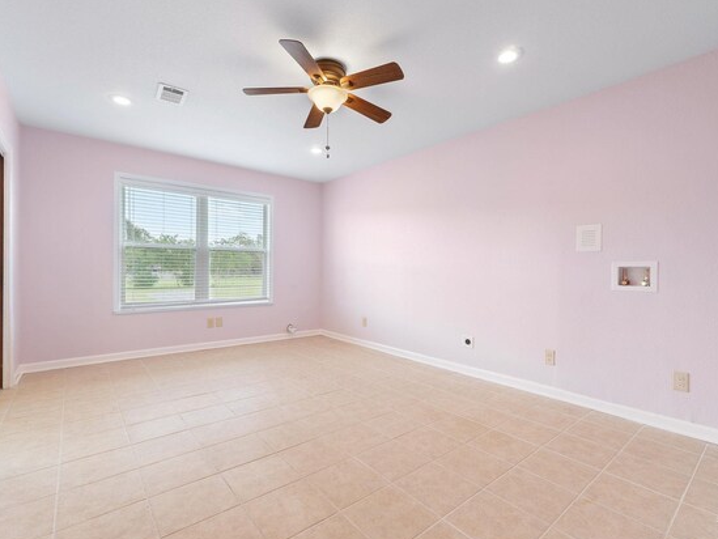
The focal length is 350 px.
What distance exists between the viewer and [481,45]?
2.22 metres

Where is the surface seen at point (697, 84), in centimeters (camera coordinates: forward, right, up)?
(226, 225, 122)

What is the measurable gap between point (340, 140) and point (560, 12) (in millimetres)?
2392

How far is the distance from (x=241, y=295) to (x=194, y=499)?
12.0ft

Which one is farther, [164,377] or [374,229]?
[374,229]

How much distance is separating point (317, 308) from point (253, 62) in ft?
13.1

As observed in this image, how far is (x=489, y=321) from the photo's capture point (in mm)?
3475

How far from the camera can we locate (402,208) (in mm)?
4494

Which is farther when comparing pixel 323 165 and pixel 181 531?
pixel 323 165

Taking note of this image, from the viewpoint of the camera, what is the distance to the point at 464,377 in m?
3.57

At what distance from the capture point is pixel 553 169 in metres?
3.02

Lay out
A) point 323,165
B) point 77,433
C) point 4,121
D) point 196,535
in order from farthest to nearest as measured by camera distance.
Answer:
point 323,165, point 4,121, point 77,433, point 196,535

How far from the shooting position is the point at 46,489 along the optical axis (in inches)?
70.2

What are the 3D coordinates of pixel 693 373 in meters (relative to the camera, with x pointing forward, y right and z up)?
(2.27, 2.24, -0.69)

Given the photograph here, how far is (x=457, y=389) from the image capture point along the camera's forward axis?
3221mm

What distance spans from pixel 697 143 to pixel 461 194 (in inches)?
74.7

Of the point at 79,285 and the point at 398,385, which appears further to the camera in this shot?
the point at 79,285

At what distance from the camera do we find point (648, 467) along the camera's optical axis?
75.6 inches

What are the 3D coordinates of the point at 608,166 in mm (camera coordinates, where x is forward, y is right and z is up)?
(2677, 1947, 797)

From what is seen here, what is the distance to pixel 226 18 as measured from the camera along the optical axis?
81.6 inches

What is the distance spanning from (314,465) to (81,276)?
3.62 metres

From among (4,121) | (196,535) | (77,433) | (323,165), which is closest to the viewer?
(196,535)

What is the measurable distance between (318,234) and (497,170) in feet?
10.6
